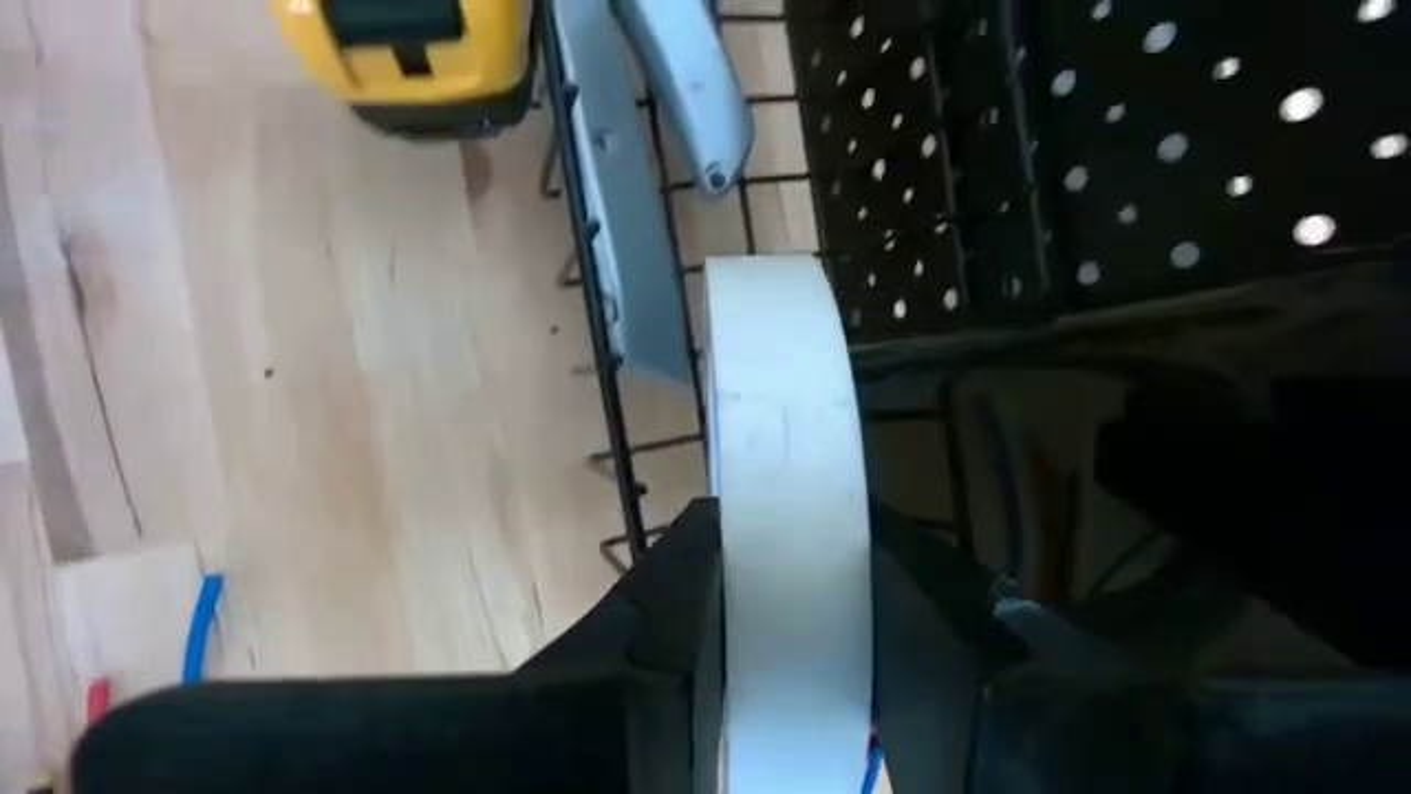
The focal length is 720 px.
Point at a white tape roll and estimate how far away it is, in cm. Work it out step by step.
Pixel: (785, 428)
Edge pixels: (722, 529), (867, 521)
Size in the image = √((867 - 722)² + (529 - 521)²) = 145 px
Actual size ≈ 1.8 cm
Distance from the camera = focal length × actual size / size in the image = 720 × 1.8 / 145 = 8.9 cm
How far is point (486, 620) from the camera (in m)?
0.252
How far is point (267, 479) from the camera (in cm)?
22.4
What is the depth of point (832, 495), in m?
0.091
